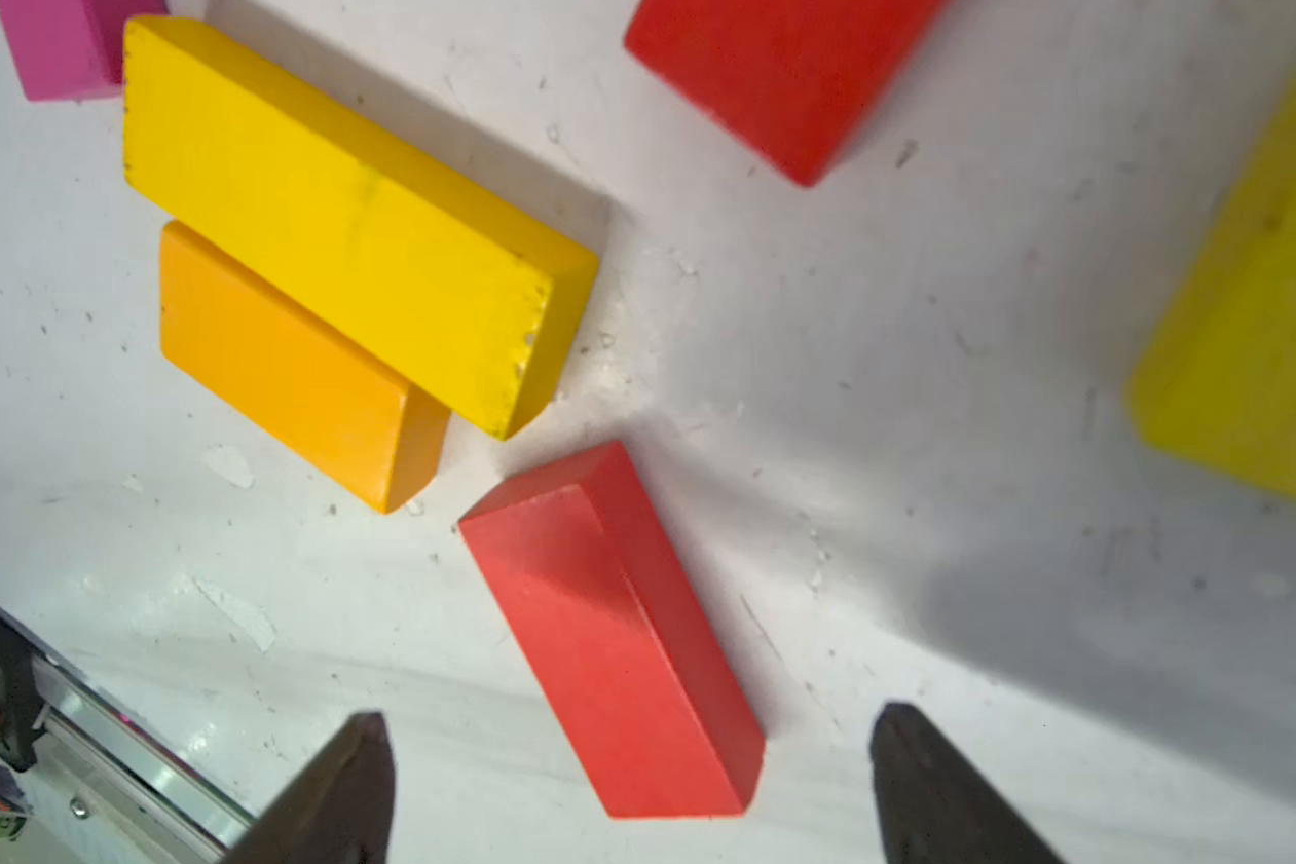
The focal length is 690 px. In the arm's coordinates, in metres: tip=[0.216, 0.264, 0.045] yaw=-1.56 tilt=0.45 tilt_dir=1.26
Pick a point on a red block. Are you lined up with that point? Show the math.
Red block: pixel (615, 626)
Going straight down, the gripper lands at: (687, 641)
Gap right in the image: about -0.011 m
Gap up in the image: about 0.001 m
Image right, in the arm's axes = (cos(yaw), sin(yaw)) = (cos(-1.56), sin(-1.56)) = (0.011, -1.000)
Image up, in the arm's axes = (-sin(yaw), cos(yaw)) = (1.000, 0.011)
Move = gap right * image right + gap up * image up = -0.011 * (0.011, -1.000) + 0.001 * (1.000, 0.011) = (0.001, 0.011) m
Goal = tip + move = (0.216, 0.264) + (0.001, 0.011) = (0.217, 0.275) m
Distance to move = sqrt(0.001^2 + 0.011^2) = 0.011 m
Lined up (within 0.02 m)? 0.011 < 0.02, so yes
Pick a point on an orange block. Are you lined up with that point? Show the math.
Orange block: pixel (291, 369)
Going straight down, the gripper lands at: (687, 641)
Gap right in the image: about -0.076 m
Gap up in the image: about 0.035 m
Image right, in the arm's axes = (cos(yaw), sin(yaw)) = (cos(-1.56), sin(-1.56)) = (0.011, -1.000)
Image up, in the arm's axes = (-sin(yaw), cos(yaw)) = (1.000, 0.011)
Move = gap right * image right + gap up * image up = -0.076 * (0.011, -1.000) + 0.035 * (1.000, 0.011) = (0.034, 0.076) m
Goal = tip + move = (0.216, 0.264) + (0.034, 0.076) = (0.250, 0.340) m
Distance to move = sqrt(0.034^2 + 0.076^2) = 0.083 m
Lined up (within 0.02 m)? 0.083 >= 0.02, so no
